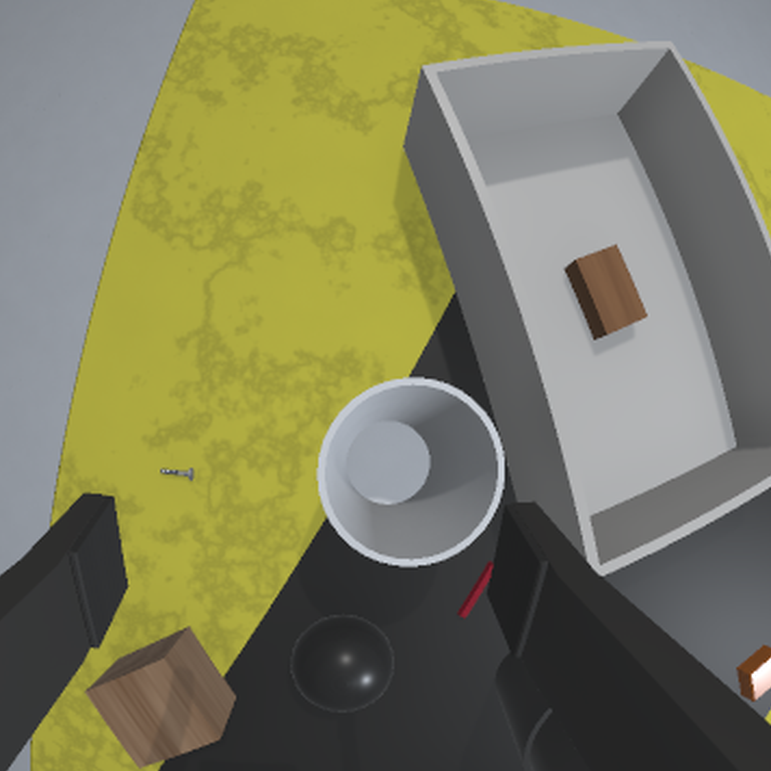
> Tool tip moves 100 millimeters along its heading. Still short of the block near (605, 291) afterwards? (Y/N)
Y
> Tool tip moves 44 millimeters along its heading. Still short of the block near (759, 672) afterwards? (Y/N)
Y
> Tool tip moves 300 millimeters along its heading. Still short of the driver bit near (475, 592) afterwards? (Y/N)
N
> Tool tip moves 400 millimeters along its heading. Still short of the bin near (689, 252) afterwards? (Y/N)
N
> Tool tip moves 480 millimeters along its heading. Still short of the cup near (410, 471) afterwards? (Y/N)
N
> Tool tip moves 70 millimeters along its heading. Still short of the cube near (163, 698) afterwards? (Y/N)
Y
